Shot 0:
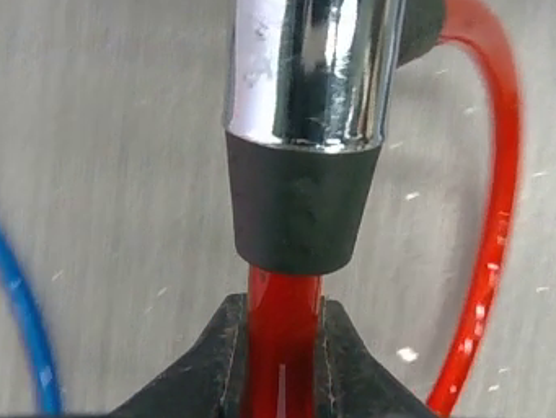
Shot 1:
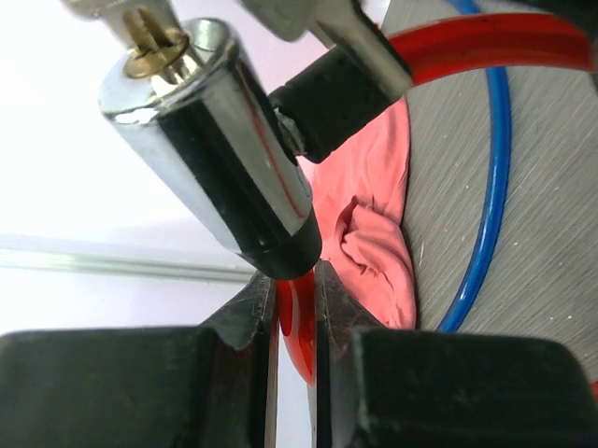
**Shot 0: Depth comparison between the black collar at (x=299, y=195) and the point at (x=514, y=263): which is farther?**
the point at (x=514, y=263)

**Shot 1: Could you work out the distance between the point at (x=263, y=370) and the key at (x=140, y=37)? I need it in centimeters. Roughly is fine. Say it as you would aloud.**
six centimetres

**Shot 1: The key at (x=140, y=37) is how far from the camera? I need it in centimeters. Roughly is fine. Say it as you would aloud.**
six centimetres

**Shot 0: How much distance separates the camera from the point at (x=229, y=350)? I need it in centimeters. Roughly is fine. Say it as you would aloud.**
eleven centimetres

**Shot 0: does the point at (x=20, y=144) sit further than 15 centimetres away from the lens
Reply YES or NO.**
YES

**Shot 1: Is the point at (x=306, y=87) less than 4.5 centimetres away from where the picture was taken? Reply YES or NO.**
NO

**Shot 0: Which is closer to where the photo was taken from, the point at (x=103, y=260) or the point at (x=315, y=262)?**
the point at (x=315, y=262)

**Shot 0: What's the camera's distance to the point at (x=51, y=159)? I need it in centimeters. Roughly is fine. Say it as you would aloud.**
thirty-four centimetres

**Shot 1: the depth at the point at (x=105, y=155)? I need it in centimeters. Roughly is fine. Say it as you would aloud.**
sixty-five centimetres

